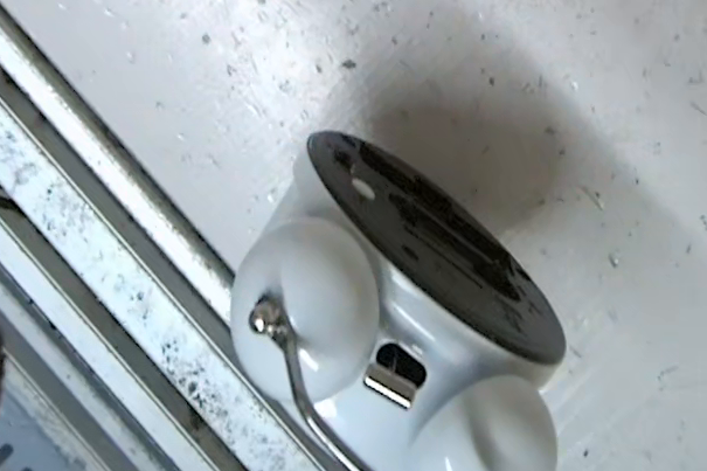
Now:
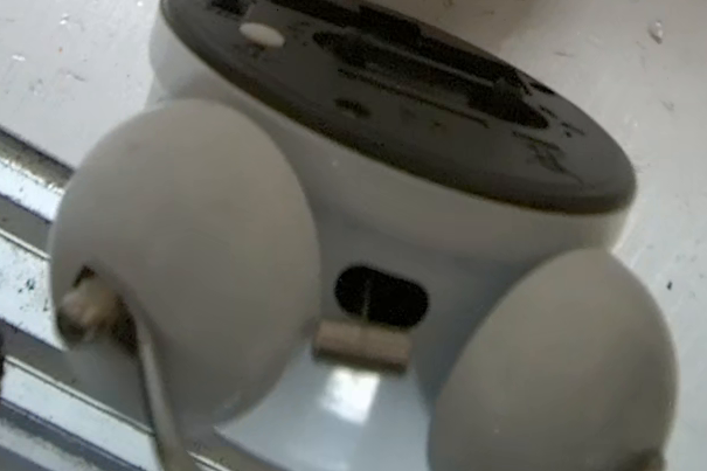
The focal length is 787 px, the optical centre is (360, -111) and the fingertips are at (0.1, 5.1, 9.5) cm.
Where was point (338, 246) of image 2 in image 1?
[385, 328]
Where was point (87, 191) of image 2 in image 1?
[271, 253]
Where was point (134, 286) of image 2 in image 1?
[289, 312]
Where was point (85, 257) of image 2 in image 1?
[266, 288]
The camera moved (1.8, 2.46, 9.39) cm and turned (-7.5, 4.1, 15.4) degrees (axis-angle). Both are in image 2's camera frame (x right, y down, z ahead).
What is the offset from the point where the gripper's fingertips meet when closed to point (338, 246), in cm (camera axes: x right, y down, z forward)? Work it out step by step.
Match in image 1: (385, 328)
Lens distortion: small, but non-square pixels can throw off triangulation
Estimated depth ≈ 9.6 cm
Right of the camera ≈ -0.3 cm
Down from the camera ≈ 4.1 cm
Offset = (right, down, depth) - fingertips = (-0.3, 4.1, 9.6) - (0.1, 5.1, 9.5) = (-0.4, -1.0, 0.1) cm
Between the fingers? maybe
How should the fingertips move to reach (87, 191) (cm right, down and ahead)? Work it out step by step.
Match in image 1: (271, 253)
Lens distortion: small
With the camera's turn undone = (271, 253) rotated by (7.5, -4.1, -15.4) degrees = (303, 154)
Parallax in x = 303 - 87 = 216 px
Pixels from centre = 303 - 360 = -57 px
Depth = (focal length × move right - pixels from centre × move ahead) / parallax = (787 × 1.8 - (-57) × 9.39) / 216 = (1416.6 - (-535.23)) / 216 = 1951.83 / 216 = 9.0 cm
Right of the camera ≈ -3.2 cm
Down from the camera ≈ 3.3 cm
Offset = (right, down, depth) - fingertips = (-3.2, 3.3, 9.0) - (0.1, 5.1, 9.5) = (-3.3, -1.8, -0.5) cm
Between the fingers? no
